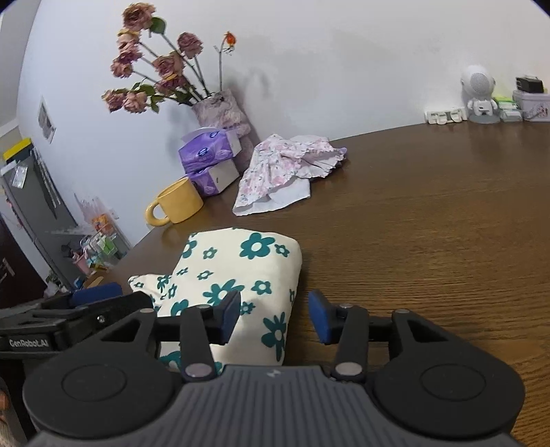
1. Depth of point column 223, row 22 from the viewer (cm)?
55.2cm
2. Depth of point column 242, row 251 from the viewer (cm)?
22.9cm
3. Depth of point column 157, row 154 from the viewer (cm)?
100.8cm
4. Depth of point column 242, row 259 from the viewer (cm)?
22.1cm
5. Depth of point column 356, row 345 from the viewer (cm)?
6.7cm
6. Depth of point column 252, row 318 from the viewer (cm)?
17.1cm
